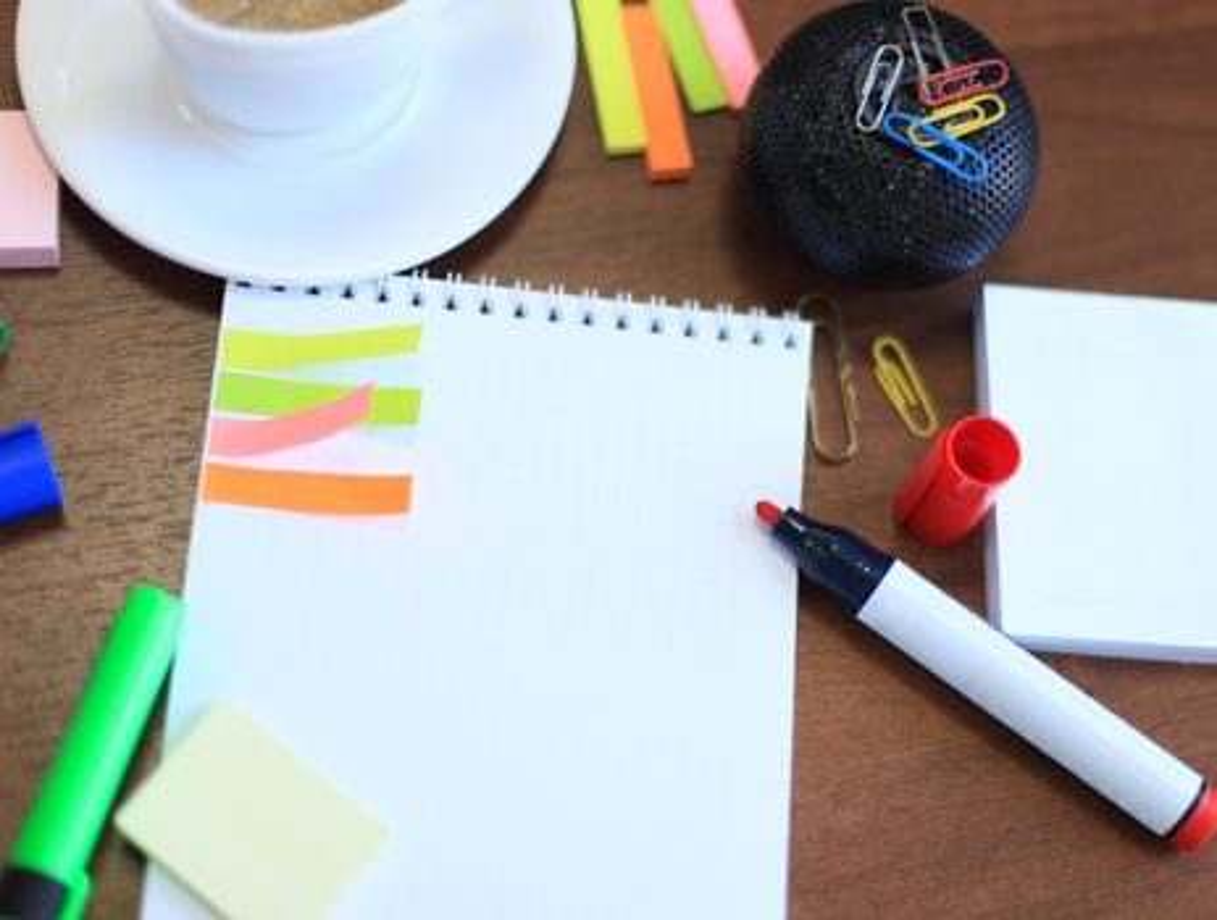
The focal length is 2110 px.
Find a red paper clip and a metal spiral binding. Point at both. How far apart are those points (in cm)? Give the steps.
Red paper clip: pixel (963, 82), depth ≈ 51.4 cm
Metal spiral binding: pixel (566, 306), depth ≈ 52.8 cm
Offset in the image plane ≈ 11.1 cm
Depth offset = 52.8 - 51.4 = 1.4 cm
Total distance = sqrt(offset in the image plane^2 + depth offset^2) = sqrt(11.1^2 + 1.4^2) = 11.2 cm
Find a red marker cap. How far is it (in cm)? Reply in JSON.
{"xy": [958, 479], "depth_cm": 49.6}
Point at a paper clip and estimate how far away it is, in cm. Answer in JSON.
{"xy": [845, 374], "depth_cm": 53.3}
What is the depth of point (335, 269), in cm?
51.3
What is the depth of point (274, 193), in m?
0.521
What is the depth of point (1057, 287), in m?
0.552
